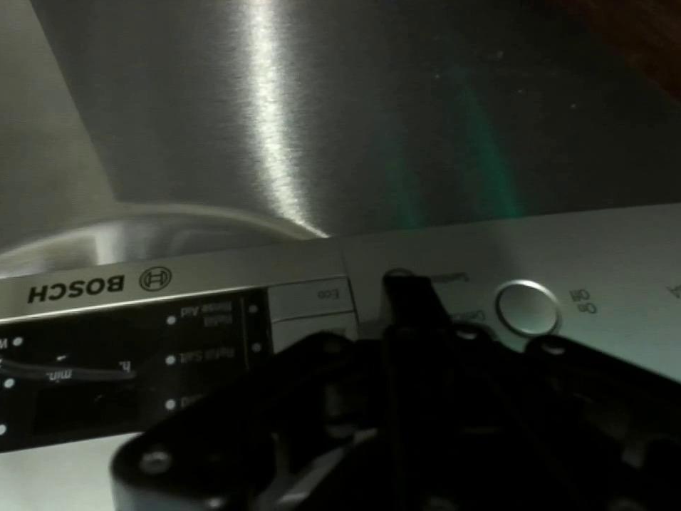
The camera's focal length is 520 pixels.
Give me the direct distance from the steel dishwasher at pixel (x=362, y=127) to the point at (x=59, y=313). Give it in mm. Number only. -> 177
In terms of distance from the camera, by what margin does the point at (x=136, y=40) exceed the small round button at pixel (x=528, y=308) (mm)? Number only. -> 177
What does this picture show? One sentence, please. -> A black gripper is held close to the control panel of a silver Bosch appliance, which appears upside down in the view and has a dark display and a round On/Off button.
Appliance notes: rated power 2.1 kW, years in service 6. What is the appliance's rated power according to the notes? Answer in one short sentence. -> Its rated power is 2.1 kW.
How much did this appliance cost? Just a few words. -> Can't tell from the photo.
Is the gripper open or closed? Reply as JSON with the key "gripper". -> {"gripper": "closed"}
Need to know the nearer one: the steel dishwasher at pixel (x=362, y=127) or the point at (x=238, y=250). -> point at (x=238, y=250)
